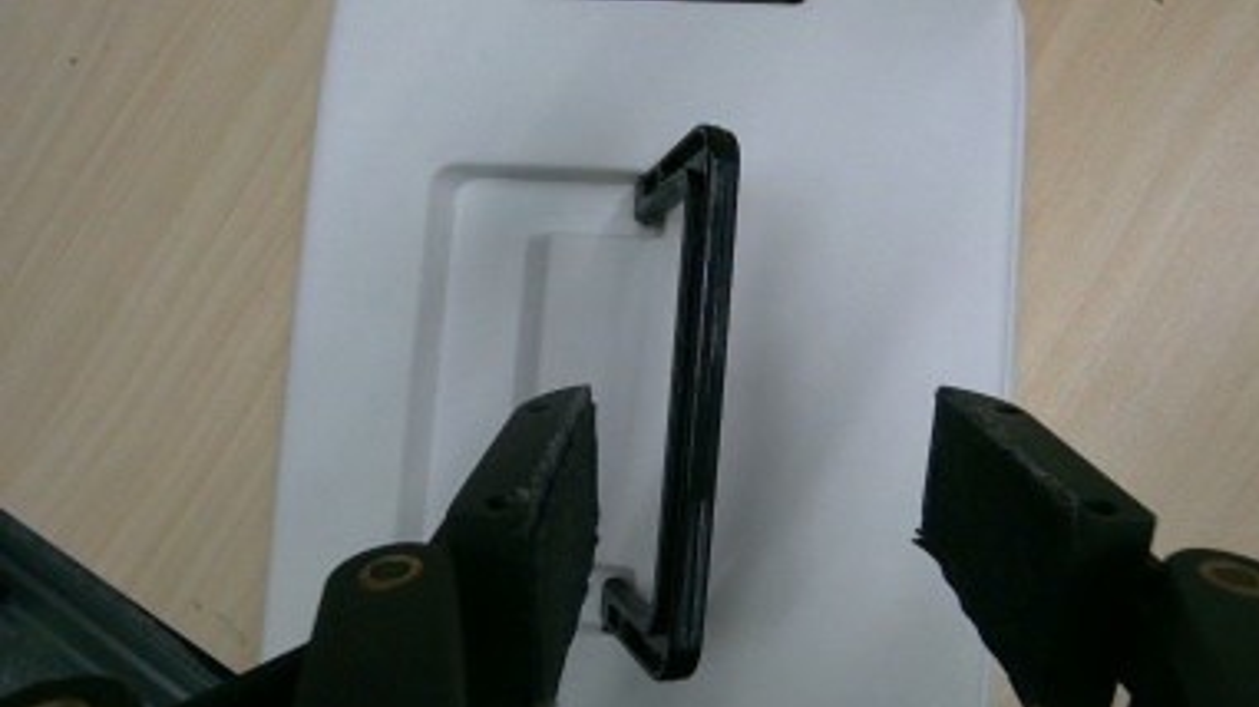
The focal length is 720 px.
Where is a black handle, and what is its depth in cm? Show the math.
Position in the image: (659, 629)
Opposite edges: (648, 671), (692, 134)
Size in pixels = √((692 - 648)² + (671 - 134)²) = 539 px
True size ≈ 10.6 cm
Depth = focal length · true size / size in pixels = 720 · 10.6 / 539 = 14.2 cm
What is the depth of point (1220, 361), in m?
0.187
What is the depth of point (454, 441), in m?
0.179
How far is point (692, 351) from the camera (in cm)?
13.2
